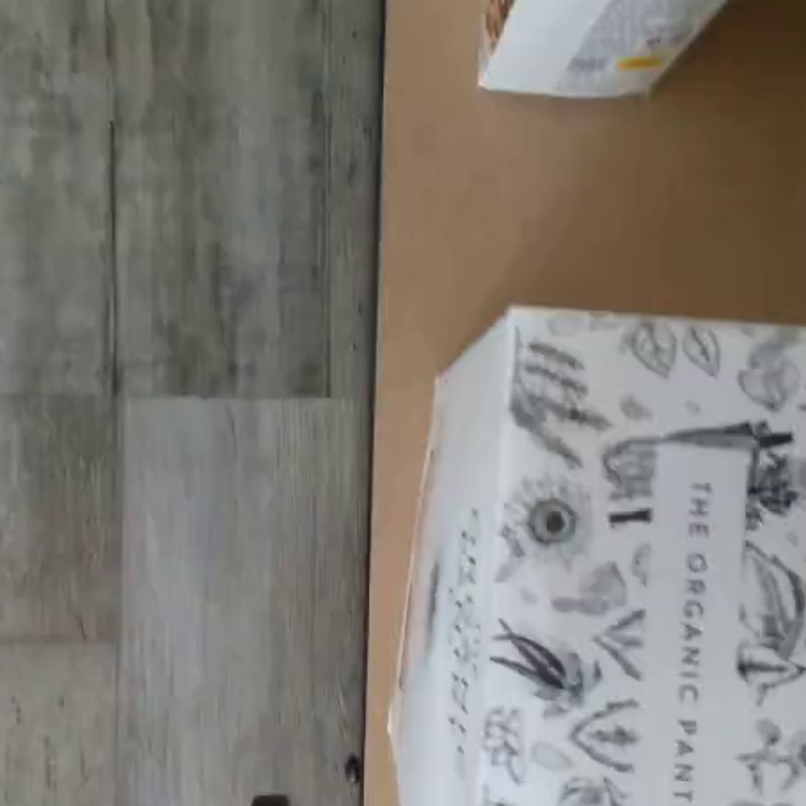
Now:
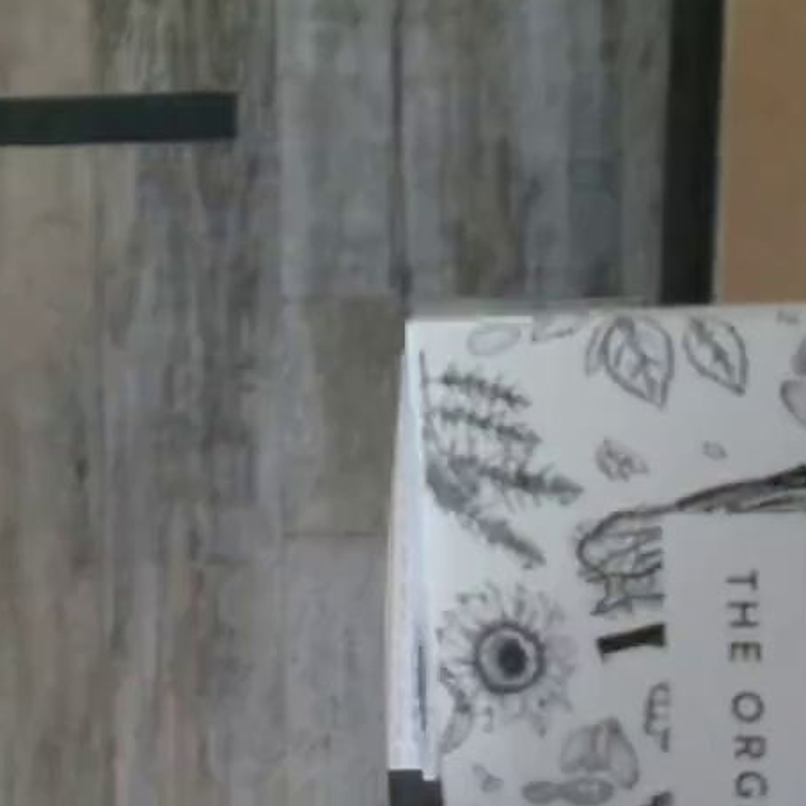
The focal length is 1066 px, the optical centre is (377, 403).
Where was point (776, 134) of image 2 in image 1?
[424, 235]
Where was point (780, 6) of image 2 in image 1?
[425, 117]
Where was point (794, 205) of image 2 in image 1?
[443, 302]
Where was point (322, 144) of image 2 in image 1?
[35, 245]
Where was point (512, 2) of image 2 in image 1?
[223, 117]
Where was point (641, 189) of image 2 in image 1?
[349, 293]
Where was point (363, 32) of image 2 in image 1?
[79, 141]
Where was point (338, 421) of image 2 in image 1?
[43, 520]
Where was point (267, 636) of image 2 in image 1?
out of view
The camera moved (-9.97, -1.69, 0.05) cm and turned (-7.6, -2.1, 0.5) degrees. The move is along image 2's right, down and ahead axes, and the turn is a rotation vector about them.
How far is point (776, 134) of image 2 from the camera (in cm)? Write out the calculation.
Match in image 1: (424, 235)
Lens distortion: small
Corrected for the turn = (424, 235) rotated by (7.6, 2.1, -0.5) degrees = (463, 85)
Parallax in x = 463 - 776 = -313 px
Pixels from centre = 463 - 377 = 86 px
Depth = (focal length · move right - pixels from centre · move ahead) / parallax = (1066 · (-9.97) - 86 · 0.05) / (-313) = (-10628.02 - 4.3) / (-313) = -10632.32 / (-313) = 34.0 cm
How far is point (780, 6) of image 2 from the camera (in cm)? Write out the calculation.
Match in image 1: (425, 117)
Lens distortion: small
Corrected for the turn = (425, 117) rotated by (7.6, 2.1, -0.5) degrees = (464, -43)
Parallax in x = 464 - 780 = -316 px
Pixels from centre = 464 - 377 = 87 px
Depth = (focal length · move right - pixels from centre · move ahead) / parallax = (1066 · (-9.97) - 87 · 0.05) / (-316) = (-10628.02 - 4.35) / (-316) = -10632.37 / (-316) = 33.6 cm
